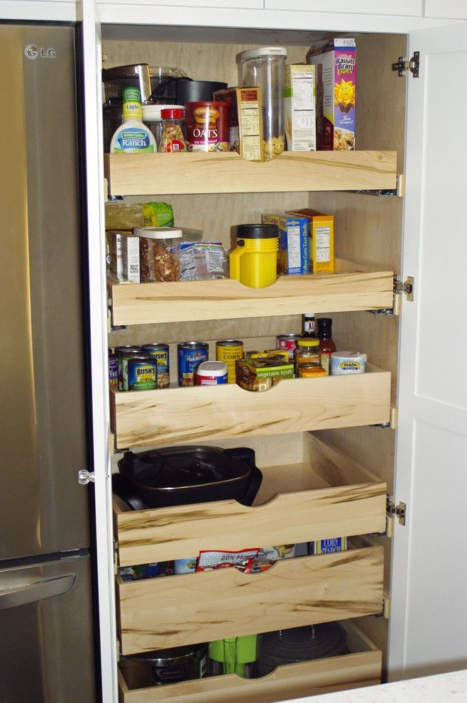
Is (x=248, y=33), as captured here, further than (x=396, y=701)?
Yes

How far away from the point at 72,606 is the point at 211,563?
1.15ft

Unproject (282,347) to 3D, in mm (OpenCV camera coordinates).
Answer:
(128, -10, 2092)

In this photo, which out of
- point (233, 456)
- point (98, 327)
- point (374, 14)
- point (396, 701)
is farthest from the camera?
point (233, 456)

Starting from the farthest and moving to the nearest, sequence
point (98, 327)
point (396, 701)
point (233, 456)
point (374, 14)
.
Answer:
point (233, 456) > point (374, 14) > point (98, 327) > point (396, 701)

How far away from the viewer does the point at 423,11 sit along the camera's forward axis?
1.71 meters

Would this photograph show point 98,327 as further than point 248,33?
No

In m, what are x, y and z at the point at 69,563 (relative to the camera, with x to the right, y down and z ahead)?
(-0.33, 0.43, 1.62)

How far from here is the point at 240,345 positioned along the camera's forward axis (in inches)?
77.8

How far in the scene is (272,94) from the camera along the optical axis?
5.85ft

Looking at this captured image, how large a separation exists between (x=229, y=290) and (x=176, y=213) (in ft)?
1.60

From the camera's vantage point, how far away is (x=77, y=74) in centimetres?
145

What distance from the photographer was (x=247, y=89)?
1.69m

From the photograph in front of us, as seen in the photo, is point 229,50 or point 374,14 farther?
point 229,50

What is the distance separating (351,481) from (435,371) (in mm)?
449

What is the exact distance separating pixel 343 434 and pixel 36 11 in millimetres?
1312

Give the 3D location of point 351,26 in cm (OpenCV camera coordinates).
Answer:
(25, -69, 168)

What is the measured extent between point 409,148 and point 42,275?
847 mm

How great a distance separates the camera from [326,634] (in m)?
2.14

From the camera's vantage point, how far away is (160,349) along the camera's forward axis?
1903 mm

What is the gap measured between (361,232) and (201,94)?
1.73 feet

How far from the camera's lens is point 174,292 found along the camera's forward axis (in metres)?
1.69

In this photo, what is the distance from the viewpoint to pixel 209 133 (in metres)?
1.72
